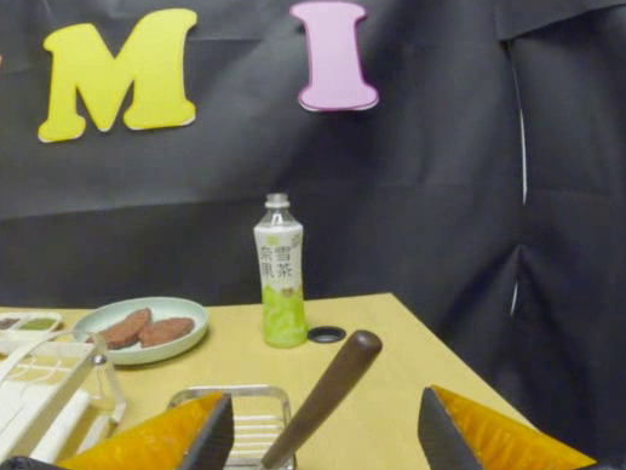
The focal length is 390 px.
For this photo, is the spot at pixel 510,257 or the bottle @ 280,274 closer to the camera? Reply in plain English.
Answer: Checking the spot at pixel 510,257 against the bottle @ 280,274, the one with less depth is the bottle @ 280,274.
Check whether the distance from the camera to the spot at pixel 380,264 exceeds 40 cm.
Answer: Yes
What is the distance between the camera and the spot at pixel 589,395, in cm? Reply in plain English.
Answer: Relative to the camera, the spot at pixel 589,395 sits at a depth of 56.2 cm.
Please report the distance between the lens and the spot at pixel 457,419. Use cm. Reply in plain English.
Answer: The camera is separated from the spot at pixel 457,419 by 11.0 cm.
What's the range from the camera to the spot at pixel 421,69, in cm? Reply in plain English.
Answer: The distance from the camera to the spot at pixel 421,69 is 77.3 cm.
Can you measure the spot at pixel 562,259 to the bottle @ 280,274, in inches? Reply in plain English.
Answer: Going straight from the spot at pixel 562,259 to the bottle @ 280,274 covers 23.0 in.
